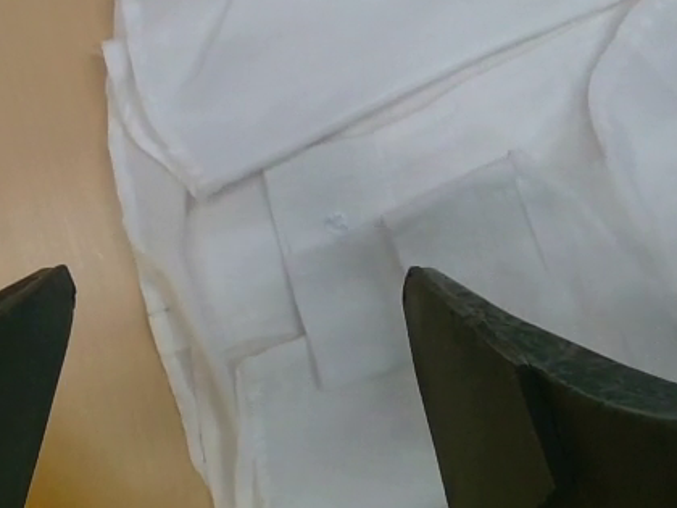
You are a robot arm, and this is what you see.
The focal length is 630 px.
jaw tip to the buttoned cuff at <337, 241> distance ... 6.0 inches
